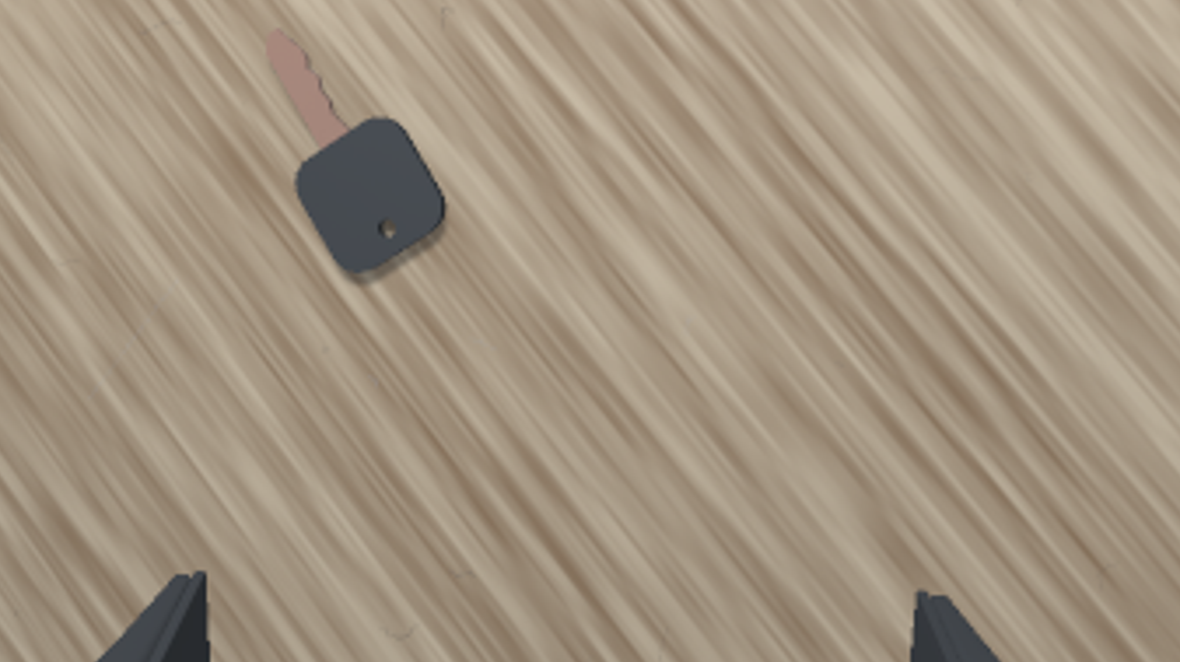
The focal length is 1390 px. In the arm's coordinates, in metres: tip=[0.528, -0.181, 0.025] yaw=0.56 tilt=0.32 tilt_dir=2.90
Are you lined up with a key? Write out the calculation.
Key: at (355, 173)
Going straight down, the gripper lands at: (699, 427)
Offset right in the picture ≈ -0.075 m
Offset up in the picture ≈ 0.050 m
Picture right, in the arm's axes = (cos(yaw), sin(yaw)) = (cos(0.56), sin(0.56)) = (0.847, 0.531)
Picture up, in the arm's axes = (-sin(yaw), cos(yaw)) = (-0.531, 0.847)
Move = offset right × picture right + offset up × picture up = -0.075 × (0.847, 0.531) + 0.050 × (-0.531, 0.847) = (-0.090, 0.003) m
Target = tip + move = (0.528, -0.181) + (-0.090, 0.003) = (0.438, -0.178) m
Length of the move = √((-0.090)² + 0.003²) = 0.090 m
Lined up (within 0.02 m)? 0.090 ≥ 0.02, so no
